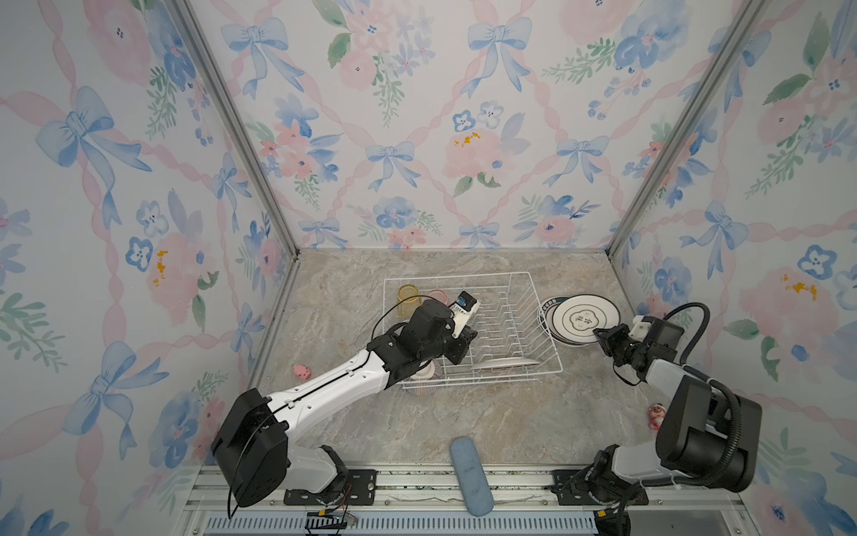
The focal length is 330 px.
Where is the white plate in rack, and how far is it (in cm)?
(501, 361), 82.1 cm
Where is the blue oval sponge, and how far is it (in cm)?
(467, 463), 76.3 cm
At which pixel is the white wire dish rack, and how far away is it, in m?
(516, 338), 0.980 m
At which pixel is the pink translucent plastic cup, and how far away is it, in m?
(437, 294), 0.968 m
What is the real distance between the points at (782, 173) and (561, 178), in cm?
49.4
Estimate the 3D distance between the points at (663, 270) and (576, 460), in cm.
61.3
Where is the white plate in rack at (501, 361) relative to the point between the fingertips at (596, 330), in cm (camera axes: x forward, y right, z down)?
-10.7, -28.4, 6.1
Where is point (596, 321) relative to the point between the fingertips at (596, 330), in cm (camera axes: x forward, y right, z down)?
1.4, 1.0, -2.3
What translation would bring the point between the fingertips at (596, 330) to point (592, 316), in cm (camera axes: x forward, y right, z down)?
3.1, 0.5, -3.6
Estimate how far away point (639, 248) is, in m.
1.125
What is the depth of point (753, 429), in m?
0.447
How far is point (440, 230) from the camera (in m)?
1.202
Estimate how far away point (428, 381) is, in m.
0.850
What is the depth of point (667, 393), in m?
0.573
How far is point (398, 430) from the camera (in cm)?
83.8
